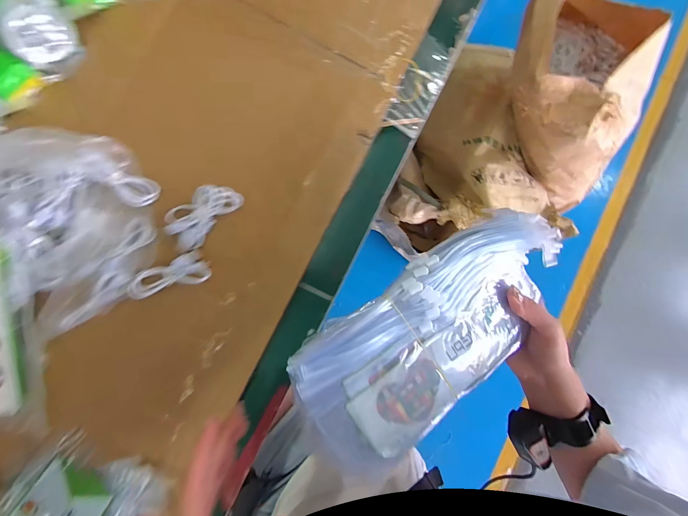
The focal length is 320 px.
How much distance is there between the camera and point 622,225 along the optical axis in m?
1.321

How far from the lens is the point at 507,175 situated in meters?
0.878

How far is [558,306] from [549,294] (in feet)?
0.165

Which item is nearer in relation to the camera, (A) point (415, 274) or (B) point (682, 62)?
(A) point (415, 274)

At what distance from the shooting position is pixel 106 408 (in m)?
0.314

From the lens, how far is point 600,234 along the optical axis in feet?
3.812

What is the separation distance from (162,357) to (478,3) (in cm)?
56.3

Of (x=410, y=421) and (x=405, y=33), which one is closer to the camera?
(x=410, y=421)

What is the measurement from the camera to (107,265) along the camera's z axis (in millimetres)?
314

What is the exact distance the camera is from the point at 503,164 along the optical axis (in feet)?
2.852

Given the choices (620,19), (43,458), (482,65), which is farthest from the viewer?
(482,65)

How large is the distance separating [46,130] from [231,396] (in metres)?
0.311

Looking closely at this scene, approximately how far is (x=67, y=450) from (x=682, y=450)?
177.3 centimetres

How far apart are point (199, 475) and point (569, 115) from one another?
2.832 ft

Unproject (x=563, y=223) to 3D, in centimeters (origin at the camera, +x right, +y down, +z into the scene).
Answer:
(63.8, -10.0, 91.6)

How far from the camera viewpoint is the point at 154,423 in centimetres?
32.3

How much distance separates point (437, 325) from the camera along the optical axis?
0.899 ft

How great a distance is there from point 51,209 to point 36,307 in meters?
0.093

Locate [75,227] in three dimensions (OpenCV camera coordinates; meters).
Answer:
(-0.263, -0.029, 0.309)

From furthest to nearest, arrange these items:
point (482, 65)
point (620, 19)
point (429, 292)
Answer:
point (482, 65) > point (620, 19) > point (429, 292)

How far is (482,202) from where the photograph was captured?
88.4 cm

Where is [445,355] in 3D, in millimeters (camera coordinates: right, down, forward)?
(90, 87, 282)
